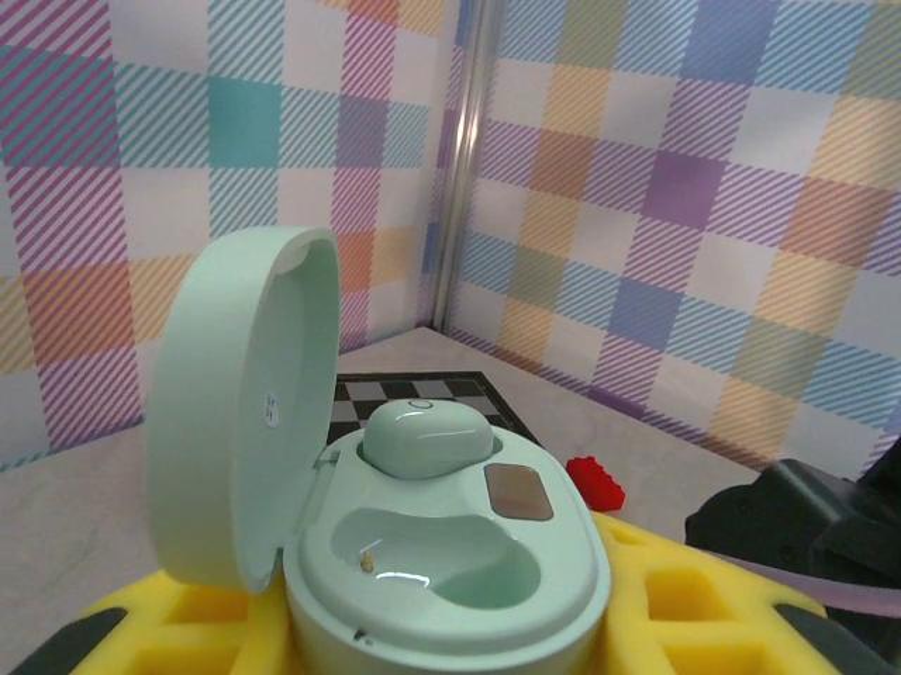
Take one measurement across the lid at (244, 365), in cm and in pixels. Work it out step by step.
Real size ≈ 3.9 cm
Edges: (215, 584), (263, 228)
Apparent size = √((263 − 215)² + (584 − 228)²) = 359 px
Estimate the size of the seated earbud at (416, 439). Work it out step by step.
Real size ≈ 2.0 cm
Edges: (363, 439), (493, 439)
Apparent size = 493 − 363 = 130 px
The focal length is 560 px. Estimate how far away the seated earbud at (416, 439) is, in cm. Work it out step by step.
Distance = focal length × real size ÷ apparent size = 560 × 2.0 ÷ 130 = 8.6 cm
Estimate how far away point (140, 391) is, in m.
0.584
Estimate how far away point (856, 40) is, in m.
0.588
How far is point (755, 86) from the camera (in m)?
0.650
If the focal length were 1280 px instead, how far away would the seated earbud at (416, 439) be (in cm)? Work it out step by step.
Distance = focal length × real size ÷ apparent size = 1280 × 2.0 ÷ 130 = 19.7 cm
